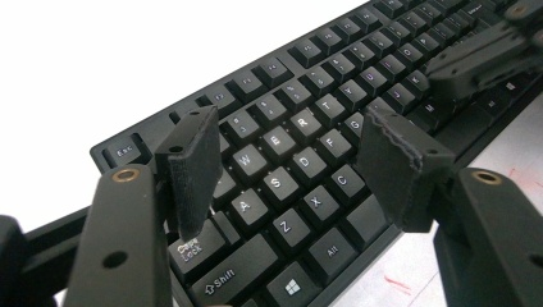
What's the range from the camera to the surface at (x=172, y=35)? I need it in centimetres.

20.2 cm

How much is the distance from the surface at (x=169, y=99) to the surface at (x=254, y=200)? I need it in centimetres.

9.1 cm

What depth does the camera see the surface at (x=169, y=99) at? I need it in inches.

6.9 in

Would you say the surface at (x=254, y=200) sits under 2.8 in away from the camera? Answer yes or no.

no

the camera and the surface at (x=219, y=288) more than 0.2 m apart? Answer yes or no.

no

